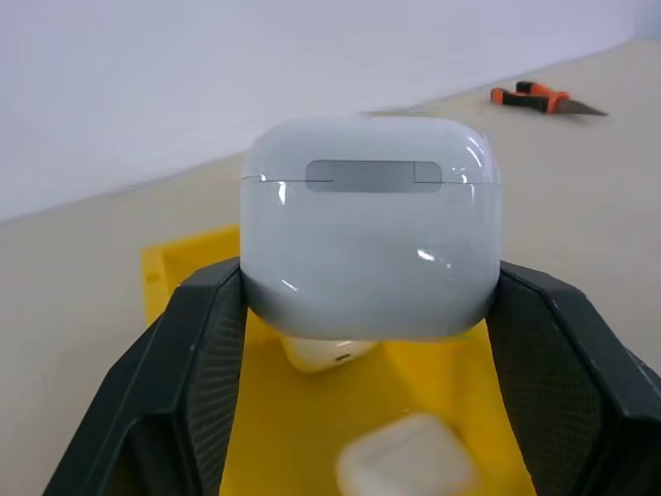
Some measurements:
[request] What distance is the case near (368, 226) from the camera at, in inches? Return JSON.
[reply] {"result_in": 3.5}
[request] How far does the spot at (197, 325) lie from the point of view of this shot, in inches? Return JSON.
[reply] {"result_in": 2.8}
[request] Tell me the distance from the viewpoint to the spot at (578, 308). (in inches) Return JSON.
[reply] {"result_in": 2.8}
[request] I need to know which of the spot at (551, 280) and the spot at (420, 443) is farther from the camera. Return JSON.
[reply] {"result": "spot at (420, 443)"}
